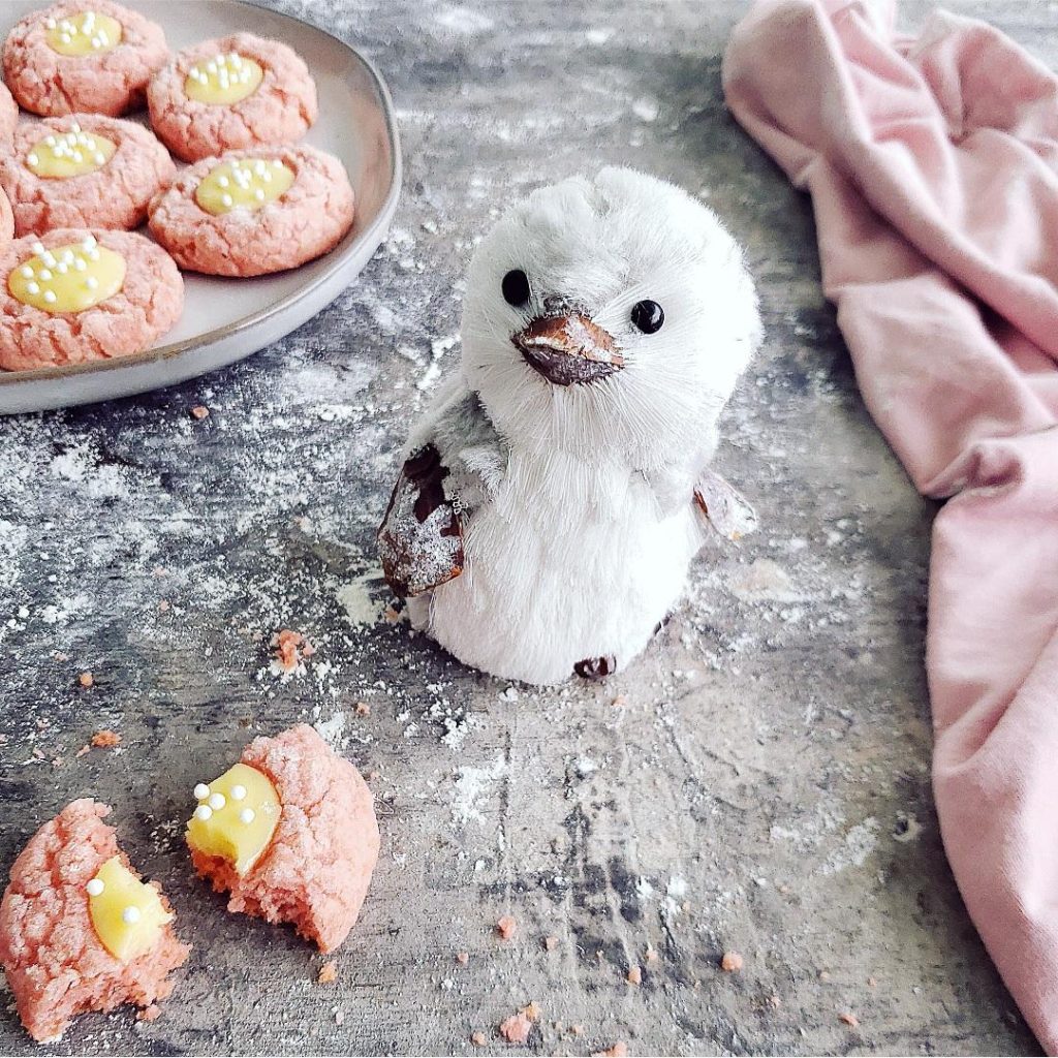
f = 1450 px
Need depth of the yellow lemon curd filling near x=68, y=276 from the camera. Measure in mm. Digits only. 386
Okay, the broken pink cookie half near x=289, y=836 versus the spot at pixel x=375, y=486: which one's closer to the camera? broken pink cookie half near x=289, y=836
At what distance from the camera does the spot at pixel x=531, y=504 appear in mm? Digits only. 301
What distance is the spot at pixel x=848, y=505 from the camera at in mm? Digits only. 393
